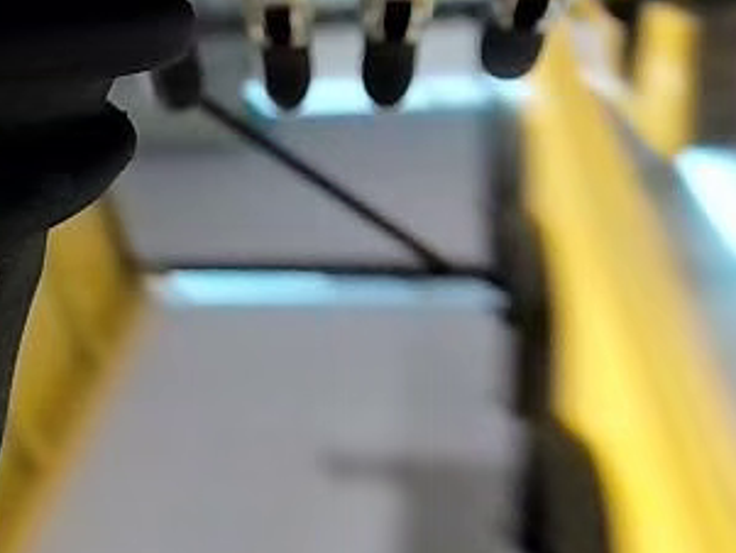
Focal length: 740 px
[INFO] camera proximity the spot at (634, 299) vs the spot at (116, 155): The spot at (116, 155)
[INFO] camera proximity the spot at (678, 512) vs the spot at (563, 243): The spot at (678, 512)
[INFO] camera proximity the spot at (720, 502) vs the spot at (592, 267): The spot at (720, 502)
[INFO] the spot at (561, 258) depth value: 0.54 metres
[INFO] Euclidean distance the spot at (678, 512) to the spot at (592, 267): 0.18 metres
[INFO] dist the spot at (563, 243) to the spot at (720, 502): 0.21 metres
